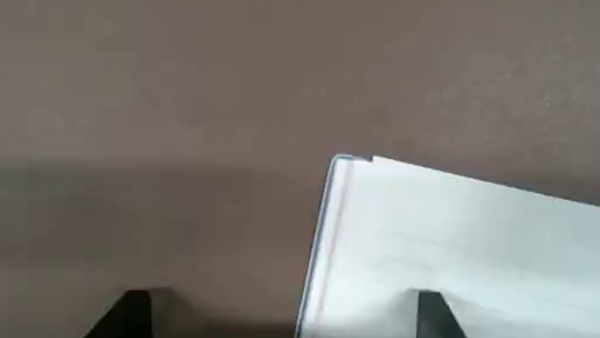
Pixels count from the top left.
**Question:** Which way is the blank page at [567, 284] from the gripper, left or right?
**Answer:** right

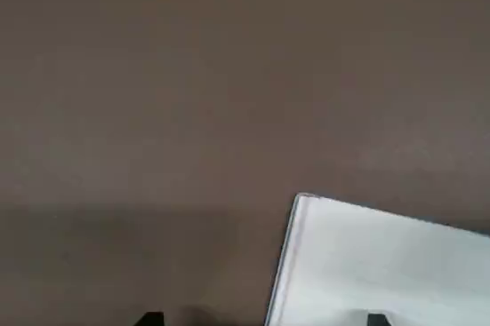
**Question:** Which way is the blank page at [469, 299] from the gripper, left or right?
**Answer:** right

